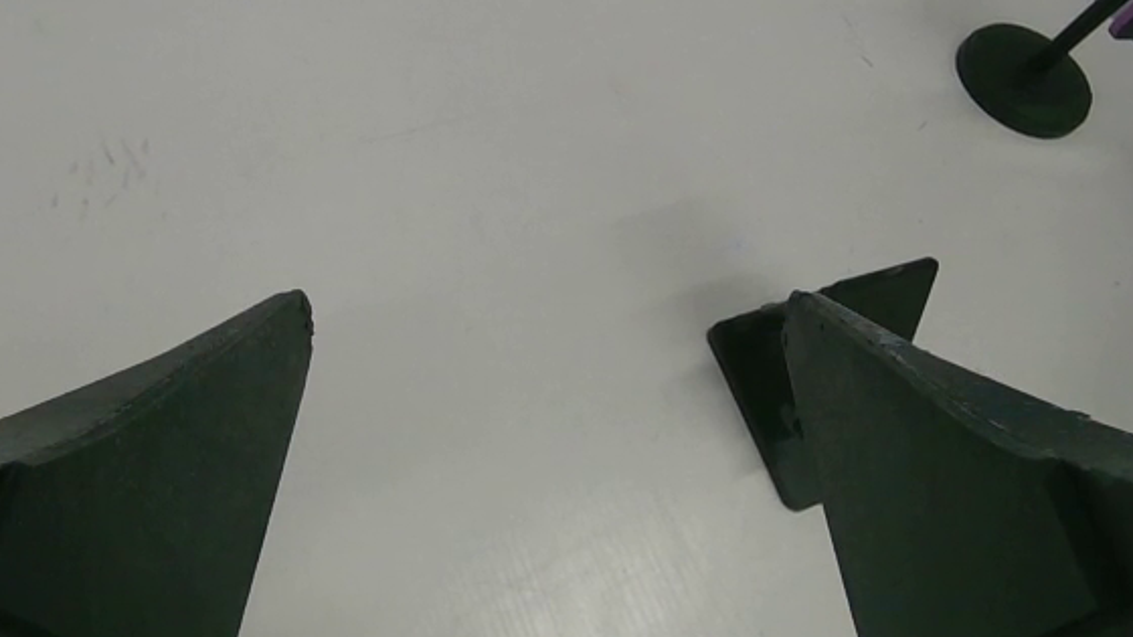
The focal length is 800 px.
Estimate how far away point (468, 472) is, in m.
0.41
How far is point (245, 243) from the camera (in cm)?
44.8
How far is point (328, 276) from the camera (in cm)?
44.8
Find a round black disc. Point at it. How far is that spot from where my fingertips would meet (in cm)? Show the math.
Where the fingertips would meet: pixel (546, 310), depth ~ 14.9 cm
Round black disc: pixel (1042, 106), depth ~ 62.6 cm
Forward = object depth - fingertip depth = 62.6 - 14.9 = 47.7 cm
Right of the fingertips ~ 38.9 cm
Down from the fingertips ~ -10.7 cm
Distance = sqrt(forward**2 + right**2 + down**2) = sqrt(47.7**2 + 38.9**2 + (-10.7)**2) = 62.5 cm
